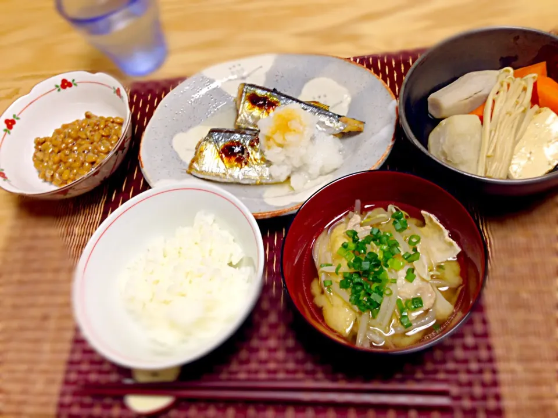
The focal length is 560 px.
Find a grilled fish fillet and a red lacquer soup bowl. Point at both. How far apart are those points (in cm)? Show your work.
Grilled fish fillet: pixel (272, 99), depth ≈ 46.1 cm
Red lacquer soup bowl: pixel (381, 197), depth ≈ 37.2 cm
Gap in the image plane ≈ 11.0 cm
Depth gap = 46.1 − 37.2 = 8.9 cm
Straight-line distance = √(gap in the image plane² + depth gap²) = √(11.0² + 8.9²) = 14.1 cm
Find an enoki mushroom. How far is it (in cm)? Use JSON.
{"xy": [504, 122], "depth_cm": 38.2}
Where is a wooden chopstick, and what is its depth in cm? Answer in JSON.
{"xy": [287, 392], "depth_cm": 31.5}
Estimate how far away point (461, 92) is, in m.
0.400
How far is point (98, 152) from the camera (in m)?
0.431
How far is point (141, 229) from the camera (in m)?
0.375
